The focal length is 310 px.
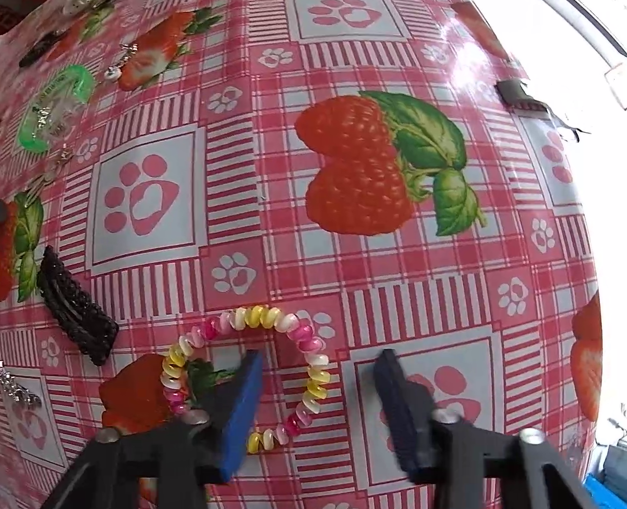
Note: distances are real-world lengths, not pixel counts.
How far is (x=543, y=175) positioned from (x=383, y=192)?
107 millimetres

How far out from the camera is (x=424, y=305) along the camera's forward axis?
0.13 metres

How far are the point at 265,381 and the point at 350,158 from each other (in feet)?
0.36

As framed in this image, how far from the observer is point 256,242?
0.446 ft

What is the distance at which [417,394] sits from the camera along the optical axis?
85 mm

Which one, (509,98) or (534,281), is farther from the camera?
(509,98)

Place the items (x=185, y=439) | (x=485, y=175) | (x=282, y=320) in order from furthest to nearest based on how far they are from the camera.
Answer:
(x=485, y=175) > (x=282, y=320) > (x=185, y=439)

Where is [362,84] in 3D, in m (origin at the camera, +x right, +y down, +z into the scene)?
(0.027, -0.096, 0.152)

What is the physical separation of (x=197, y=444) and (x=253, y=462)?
7.2cm

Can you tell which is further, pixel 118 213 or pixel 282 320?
pixel 118 213

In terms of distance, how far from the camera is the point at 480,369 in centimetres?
12.2

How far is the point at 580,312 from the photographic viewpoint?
0.408 ft

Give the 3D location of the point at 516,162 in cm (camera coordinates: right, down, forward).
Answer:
(11.5, -5.6, 14.3)

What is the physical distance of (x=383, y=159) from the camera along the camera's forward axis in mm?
143

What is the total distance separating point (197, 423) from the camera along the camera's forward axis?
67 mm

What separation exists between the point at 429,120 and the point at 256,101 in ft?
0.31

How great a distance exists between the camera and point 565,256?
132 millimetres

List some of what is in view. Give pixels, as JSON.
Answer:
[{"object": "multicolored coil bracelet", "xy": [317, 375]}]
